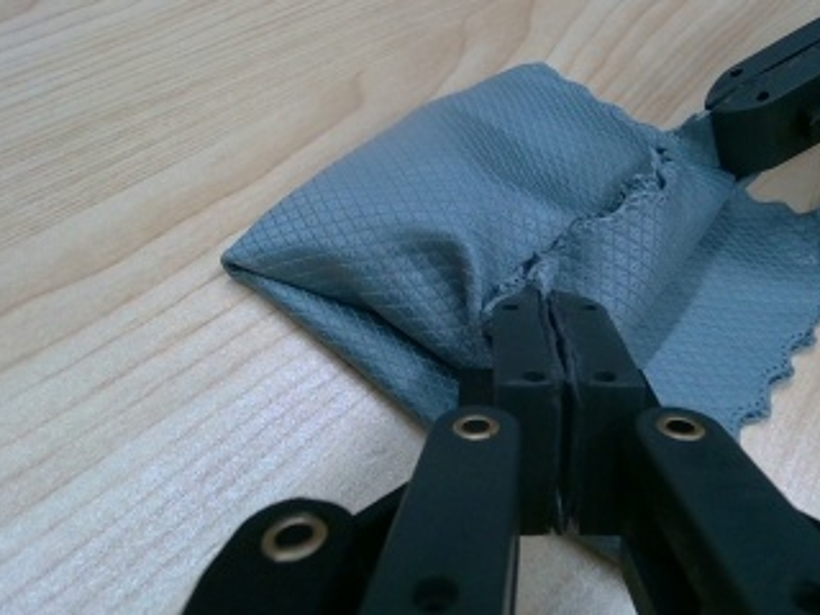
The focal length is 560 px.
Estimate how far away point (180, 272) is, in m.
0.13
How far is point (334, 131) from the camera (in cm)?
16.5
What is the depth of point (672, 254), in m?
0.12
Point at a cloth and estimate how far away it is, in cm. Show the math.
Pixel: (518, 188)
Opposite edges: (378, 138), (765, 412)
Size in the image = √((765 − 378)² + (412 − 138)²) = 474 px
Real size ≈ 11.0 cm
Depth = focal length × real size / size in the image = 560 × 11.0 / 474 = 13.0 cm
